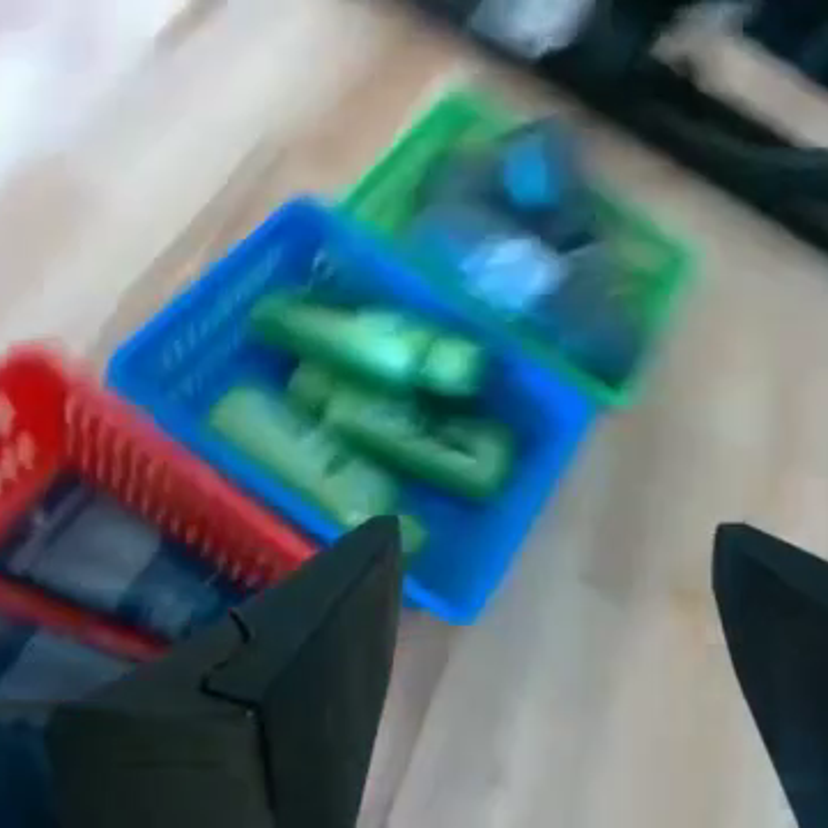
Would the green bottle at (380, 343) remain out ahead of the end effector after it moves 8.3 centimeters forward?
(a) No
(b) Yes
(b) Yes
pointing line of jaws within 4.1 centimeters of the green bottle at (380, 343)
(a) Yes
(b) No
(b) No
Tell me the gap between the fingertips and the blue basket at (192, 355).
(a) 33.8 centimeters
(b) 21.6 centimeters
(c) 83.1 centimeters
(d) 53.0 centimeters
(b) 21.6 centimeters
